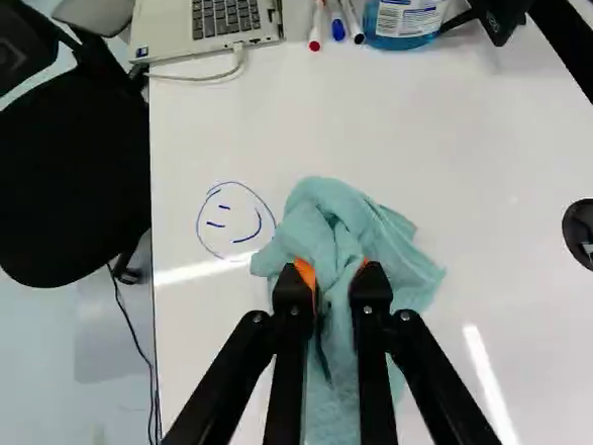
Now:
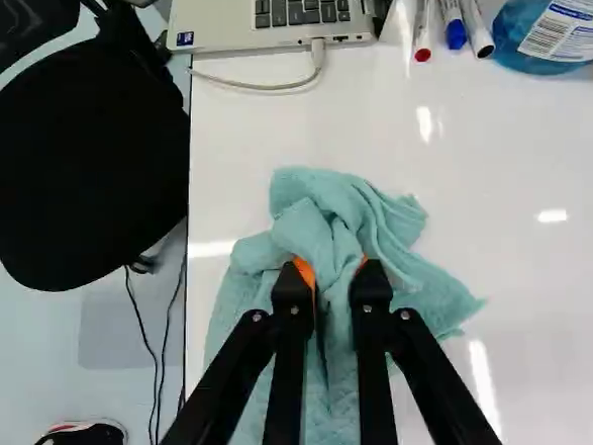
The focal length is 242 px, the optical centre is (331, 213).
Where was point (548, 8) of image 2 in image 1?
[380, 1]
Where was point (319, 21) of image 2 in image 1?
[239, 30]
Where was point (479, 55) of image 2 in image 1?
[356, 42]
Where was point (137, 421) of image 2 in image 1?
[135, 426]
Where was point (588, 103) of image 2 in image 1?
[436, 64]
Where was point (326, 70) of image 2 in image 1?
[247, 63]
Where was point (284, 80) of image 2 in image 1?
[216, 73]
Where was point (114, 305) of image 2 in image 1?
[106, 318]
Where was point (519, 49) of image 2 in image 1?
[376, 33]
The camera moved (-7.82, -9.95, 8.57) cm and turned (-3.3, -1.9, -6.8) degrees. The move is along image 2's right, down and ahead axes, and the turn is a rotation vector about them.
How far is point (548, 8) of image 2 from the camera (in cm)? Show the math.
In image 1: (380, 1)
Lens distortion: too large to triangulate
Estimated depth ≈ 19.2 cm
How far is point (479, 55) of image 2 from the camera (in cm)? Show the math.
In image 1: (356, 42)
Lens distortion: small
Corrected for the turn = (356, 42) rotated by (3.3, 1.9, 6.8) degrees = (387, 24)
Shift in x = 387 − 479 = -92 px
Pixels from centre = 387 − 331 = 56 px
Depth = (focal length × move right − pixels from centre × move ahead) / shift = (242 × (-7.82) − 56 × 8.57) / (-92) = (-1892.44 − 479.92) / (-92) = -2372.36 / (-92) = 25.8 cm
